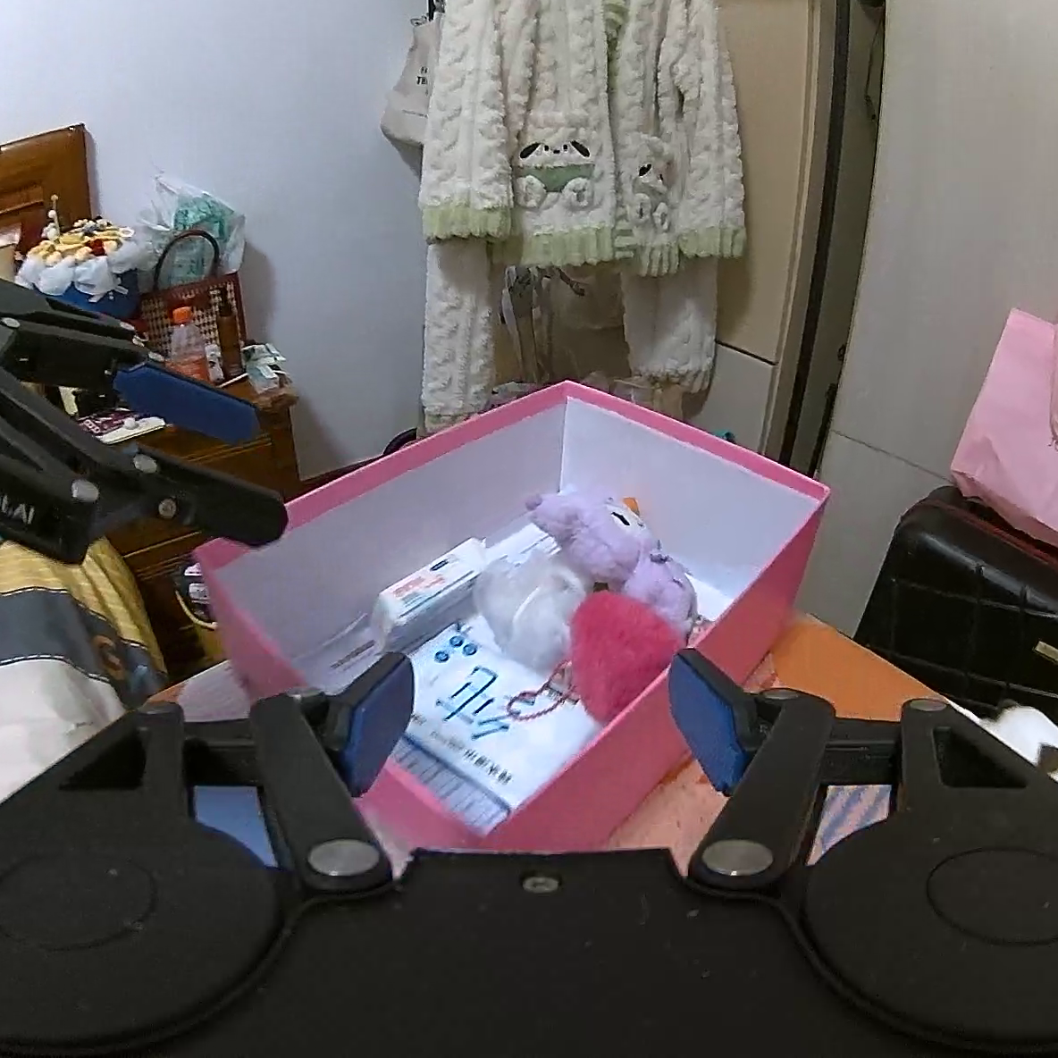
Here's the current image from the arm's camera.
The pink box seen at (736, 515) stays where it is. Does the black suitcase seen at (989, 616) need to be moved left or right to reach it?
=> Left
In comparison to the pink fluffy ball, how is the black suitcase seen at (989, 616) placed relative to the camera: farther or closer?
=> Farther
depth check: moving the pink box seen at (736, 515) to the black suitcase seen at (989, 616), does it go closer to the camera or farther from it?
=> Farther
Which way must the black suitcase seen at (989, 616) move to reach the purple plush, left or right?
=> Left
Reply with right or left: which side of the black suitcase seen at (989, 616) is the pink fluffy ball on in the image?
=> Left
